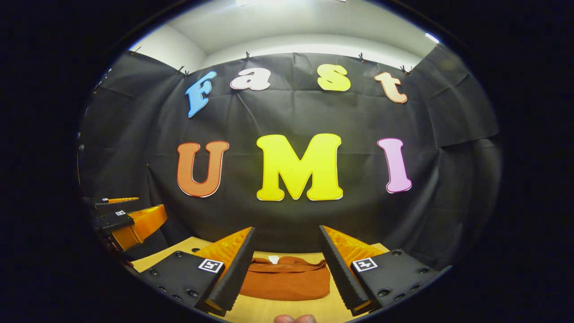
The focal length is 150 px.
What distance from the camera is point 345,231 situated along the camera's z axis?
1.815 ft

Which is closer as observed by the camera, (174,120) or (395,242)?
(395,242)

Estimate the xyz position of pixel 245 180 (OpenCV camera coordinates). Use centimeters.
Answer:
(-18.0, 7.2, 58.8)

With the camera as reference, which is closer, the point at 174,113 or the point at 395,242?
the point at 395,242

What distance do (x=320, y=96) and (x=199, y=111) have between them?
2.193 feet

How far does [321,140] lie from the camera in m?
0.58

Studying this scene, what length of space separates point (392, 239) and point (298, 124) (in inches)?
34.35

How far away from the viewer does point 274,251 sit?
59.9 cm

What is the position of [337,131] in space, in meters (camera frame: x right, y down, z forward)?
(0.220, -0.169, 0.596)

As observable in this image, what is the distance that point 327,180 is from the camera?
55.5cm

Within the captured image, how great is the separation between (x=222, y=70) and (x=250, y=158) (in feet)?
2.39

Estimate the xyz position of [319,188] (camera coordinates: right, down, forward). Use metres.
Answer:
(0.127, 0.106, 0.552)

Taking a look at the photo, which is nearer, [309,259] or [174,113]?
[309,259]

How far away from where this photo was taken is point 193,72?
688 mm

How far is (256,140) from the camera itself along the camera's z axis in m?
0.61

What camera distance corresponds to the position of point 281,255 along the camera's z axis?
57.8 cm

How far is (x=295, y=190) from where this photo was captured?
56.1 centimetres

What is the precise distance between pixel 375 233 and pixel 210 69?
153.1cm

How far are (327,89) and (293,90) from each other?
0.18m

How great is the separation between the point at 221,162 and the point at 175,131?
1.372 ft

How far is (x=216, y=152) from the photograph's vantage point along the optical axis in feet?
2.04
